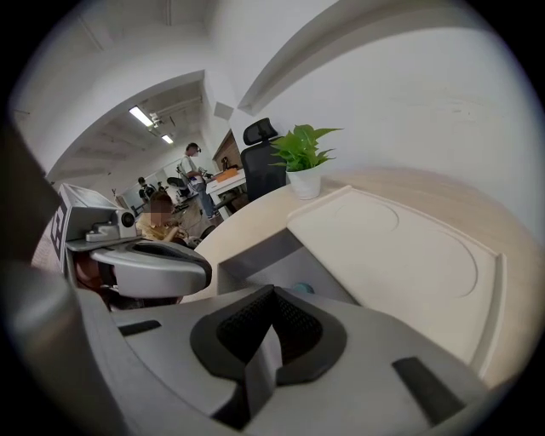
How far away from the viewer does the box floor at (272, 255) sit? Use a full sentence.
The camera is separated from the box floor at (272, 255) by 20.7 centimetres.
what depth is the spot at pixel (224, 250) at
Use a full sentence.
The spot at pixel (224, 250) appears at a camera distance of 30.1 centimetres.
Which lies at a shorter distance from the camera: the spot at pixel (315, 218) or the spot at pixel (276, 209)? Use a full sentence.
The spot at pixel (315, 218) and the spot at pixel (276, 209) differ in depth, and the closer of them is the spot at pixel (315, 218).
